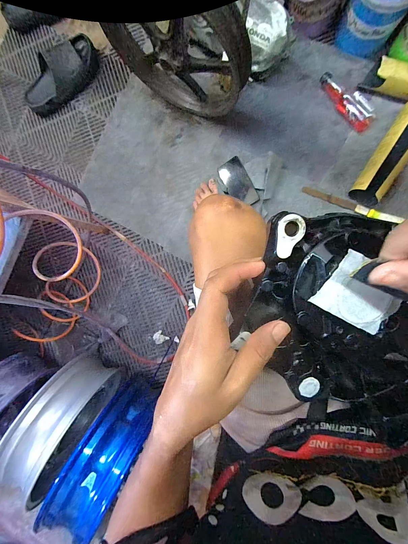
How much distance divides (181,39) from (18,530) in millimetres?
1189

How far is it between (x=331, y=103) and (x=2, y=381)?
3.930 feet

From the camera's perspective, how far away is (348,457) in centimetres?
27.9

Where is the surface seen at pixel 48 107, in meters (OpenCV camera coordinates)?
(-0.516, -0.545, 0.795)

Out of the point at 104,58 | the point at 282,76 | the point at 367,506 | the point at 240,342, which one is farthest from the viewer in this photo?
the point at 104,58

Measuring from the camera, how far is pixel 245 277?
184 millimetres

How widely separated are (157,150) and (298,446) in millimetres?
818

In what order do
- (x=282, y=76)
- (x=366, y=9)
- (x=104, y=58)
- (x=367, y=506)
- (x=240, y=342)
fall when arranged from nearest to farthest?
(x=240, y=342) < (x=367, y=506) < (x=366, y=9) < (x=282, y=76) < (x=104, y=58)

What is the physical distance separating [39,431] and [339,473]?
593 mm

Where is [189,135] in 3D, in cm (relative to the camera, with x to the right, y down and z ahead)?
(-4.7, -43.6, 76.9)

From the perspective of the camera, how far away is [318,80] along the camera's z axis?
27.53 inches

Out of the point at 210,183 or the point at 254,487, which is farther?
the point at 210,183

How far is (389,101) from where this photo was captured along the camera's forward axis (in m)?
0.687

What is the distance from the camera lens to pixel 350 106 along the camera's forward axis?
0.681m

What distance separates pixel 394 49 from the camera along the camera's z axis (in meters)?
0.665

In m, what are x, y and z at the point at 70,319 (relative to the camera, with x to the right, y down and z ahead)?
(-0.450, 0.160, 0.812)

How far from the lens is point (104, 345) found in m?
0.832

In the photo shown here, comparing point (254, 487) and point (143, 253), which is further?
point (143, 253)

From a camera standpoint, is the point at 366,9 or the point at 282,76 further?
the point at 282,76

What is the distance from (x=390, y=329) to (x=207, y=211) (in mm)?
213

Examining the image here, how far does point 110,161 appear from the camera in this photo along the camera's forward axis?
80.0 cm

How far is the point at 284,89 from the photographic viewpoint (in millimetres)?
720

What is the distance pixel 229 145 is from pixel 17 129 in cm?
73.2
